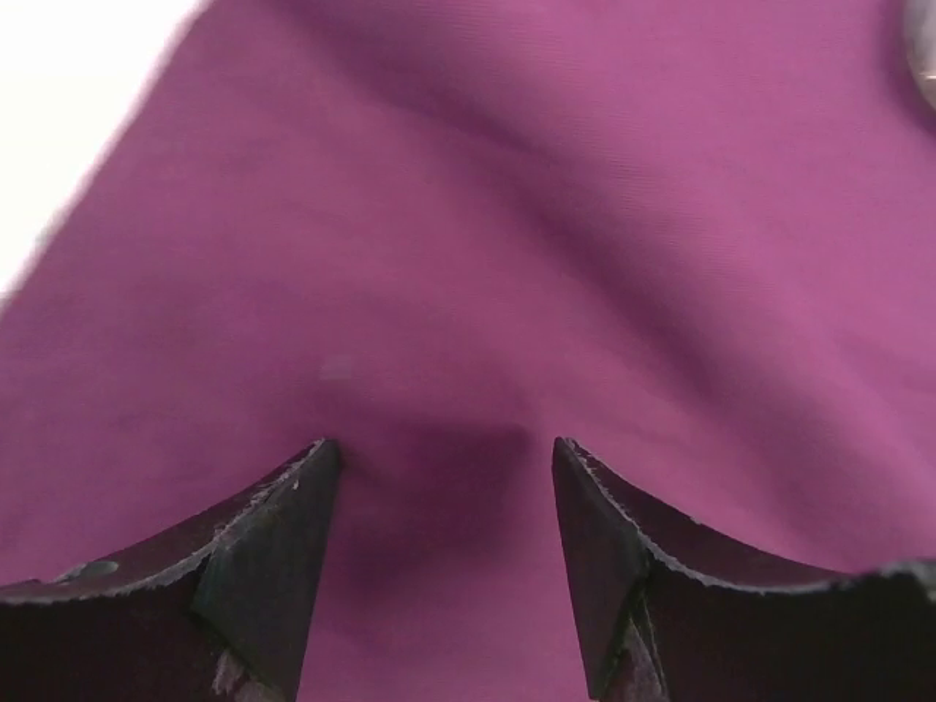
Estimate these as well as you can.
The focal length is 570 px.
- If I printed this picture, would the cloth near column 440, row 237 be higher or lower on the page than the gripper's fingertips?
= higher
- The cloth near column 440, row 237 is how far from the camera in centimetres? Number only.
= 15.2
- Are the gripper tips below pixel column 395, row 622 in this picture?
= no
